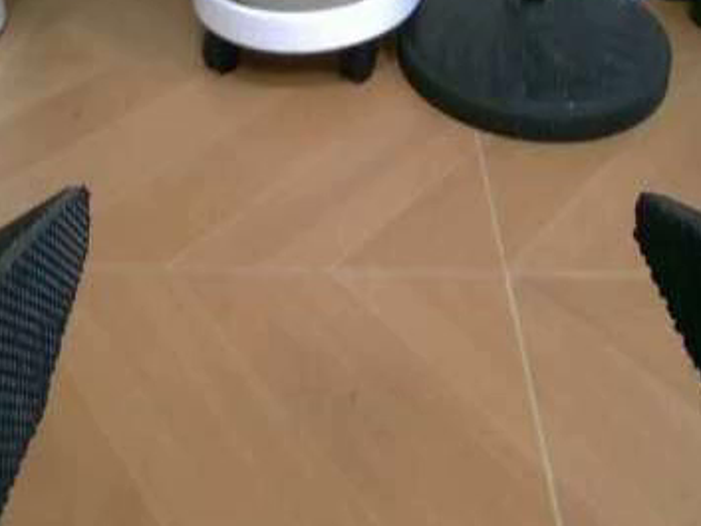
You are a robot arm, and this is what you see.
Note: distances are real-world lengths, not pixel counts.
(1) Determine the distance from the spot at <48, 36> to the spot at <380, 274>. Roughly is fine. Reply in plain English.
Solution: The segment joining the spot at <48, 36> and the spot at <380, 274> has a length of 78cm.
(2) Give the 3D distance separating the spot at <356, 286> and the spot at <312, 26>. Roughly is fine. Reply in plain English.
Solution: The estimated distance from the spot at <312, 26> to the spot at <356, 286> is 35cm.
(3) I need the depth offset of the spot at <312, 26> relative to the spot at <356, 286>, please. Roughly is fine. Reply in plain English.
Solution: Along the optical axis, the spot at <312, 26> is offset behind the spot at <356, 286> by 19cm.
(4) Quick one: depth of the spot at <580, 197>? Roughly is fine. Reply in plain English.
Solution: In this image, the depth of the spot at <580, 197> is roughly 85cm.
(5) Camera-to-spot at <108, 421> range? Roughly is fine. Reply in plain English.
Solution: Measured from the camera, the spot at <108, 421> is 64cm away.
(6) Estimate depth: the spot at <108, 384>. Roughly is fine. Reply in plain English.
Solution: The depth of the spot at <108, 384> is 67cm.
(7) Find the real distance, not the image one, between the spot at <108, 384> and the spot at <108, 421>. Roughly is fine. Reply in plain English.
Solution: In the real scene, the spot at <108, 384> and the spot at <108, 421> are separated by 4cm, point to point.
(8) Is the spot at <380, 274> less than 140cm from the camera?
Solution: Yes.
